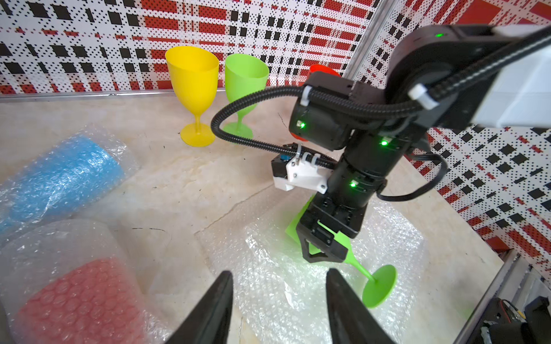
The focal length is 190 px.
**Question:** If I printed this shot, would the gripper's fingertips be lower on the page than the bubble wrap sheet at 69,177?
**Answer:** Yes.

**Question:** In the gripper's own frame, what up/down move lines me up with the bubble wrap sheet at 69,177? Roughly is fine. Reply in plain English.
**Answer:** The up/down offset of the bubble wrap sheet at 69,177 from the tool axis, in the tool frame, is 0.04 m down.

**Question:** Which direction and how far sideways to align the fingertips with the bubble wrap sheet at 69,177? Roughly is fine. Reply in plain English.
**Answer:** The side-to-side move that centers the gripper on the bubble wrap sheet at 69,177 is 0.28 m left.

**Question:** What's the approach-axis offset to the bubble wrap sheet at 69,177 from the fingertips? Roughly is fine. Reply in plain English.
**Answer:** The approach depth from the fingertips to the bubble wrap sheet at 69,177 is about 0.16 m.

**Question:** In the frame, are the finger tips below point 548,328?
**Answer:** No.

